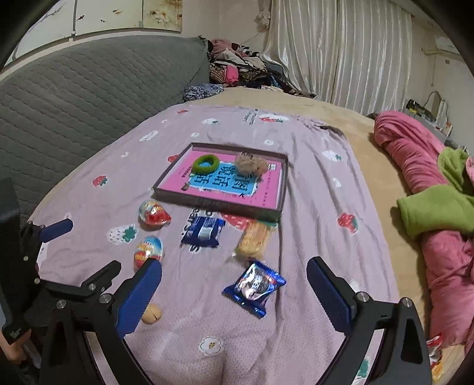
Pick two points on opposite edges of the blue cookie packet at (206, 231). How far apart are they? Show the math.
Real size ≈ 5.8 cm
Opposite edges: (188, 228), (219, 234)
Apparent size = √((219 - 188)² + (234 - 228)²) = 32 px
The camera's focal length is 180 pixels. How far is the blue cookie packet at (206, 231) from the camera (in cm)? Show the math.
Depth = focal length · real size / apparent size = 180 · 5.8 / 32 = 32.6 cm
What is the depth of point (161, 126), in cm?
71.4
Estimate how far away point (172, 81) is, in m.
1.002
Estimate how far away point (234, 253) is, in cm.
30.9
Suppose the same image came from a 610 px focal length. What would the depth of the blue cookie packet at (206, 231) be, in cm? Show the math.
Depth = focal length · real size / apparent size = 610 · 5.8 / 32 = 110.6 cm
